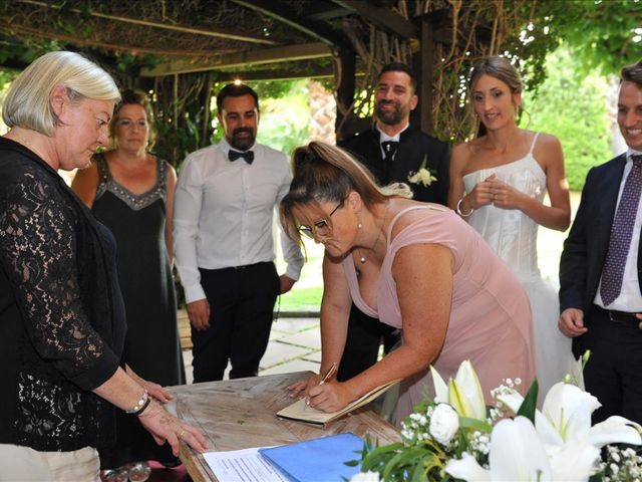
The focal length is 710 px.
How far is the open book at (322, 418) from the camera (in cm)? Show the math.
Edges: (277, 412), (386, 391)
True span ~ 30.8 cm
Span in the image = sqrt((386 - 277)**2 + (412 - 391)**2) = 111 px
Distance from the camera = focal length * true span / span in the image = 710 * 30.8 / 111 = 197.0 cm
